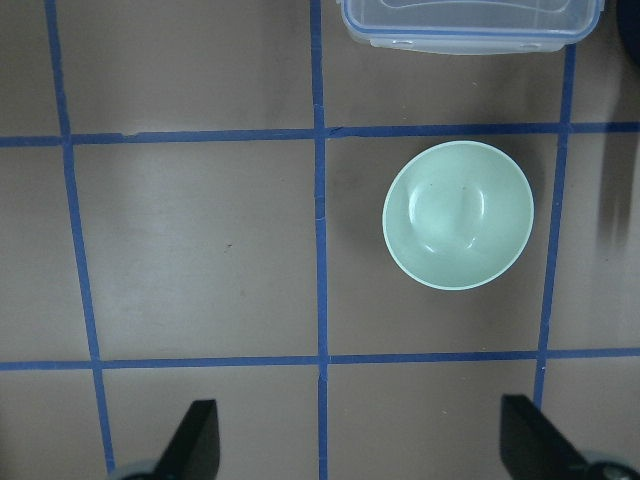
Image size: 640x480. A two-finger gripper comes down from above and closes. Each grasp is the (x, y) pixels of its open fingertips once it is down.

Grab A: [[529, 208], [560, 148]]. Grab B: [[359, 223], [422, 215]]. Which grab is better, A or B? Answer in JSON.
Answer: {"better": "B", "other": "finger_hits_object"}

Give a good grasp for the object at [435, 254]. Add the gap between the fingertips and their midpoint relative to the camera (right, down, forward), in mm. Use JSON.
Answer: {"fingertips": [[402, 279], [432, 235]], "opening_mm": 53, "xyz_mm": [90, 21, 457]}

